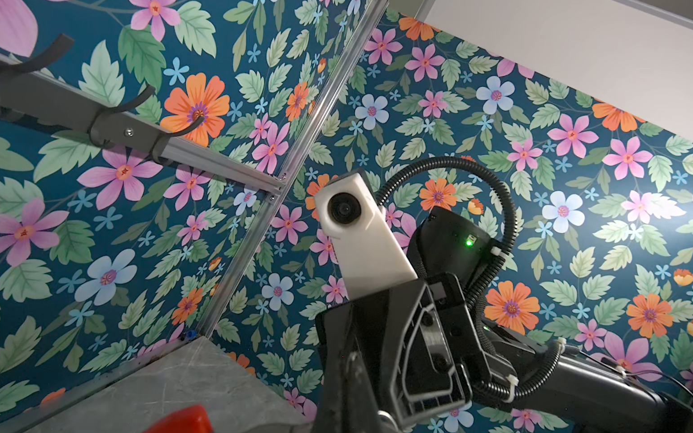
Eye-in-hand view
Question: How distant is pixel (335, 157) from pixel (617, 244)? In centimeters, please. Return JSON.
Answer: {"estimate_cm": 68}

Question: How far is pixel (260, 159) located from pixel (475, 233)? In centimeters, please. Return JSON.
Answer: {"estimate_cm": 52}

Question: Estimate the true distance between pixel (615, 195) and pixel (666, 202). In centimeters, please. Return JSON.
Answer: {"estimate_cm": 10}

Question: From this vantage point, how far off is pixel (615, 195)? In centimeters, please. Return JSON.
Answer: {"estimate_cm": 68}

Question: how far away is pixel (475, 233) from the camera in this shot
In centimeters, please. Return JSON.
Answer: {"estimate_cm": 26}

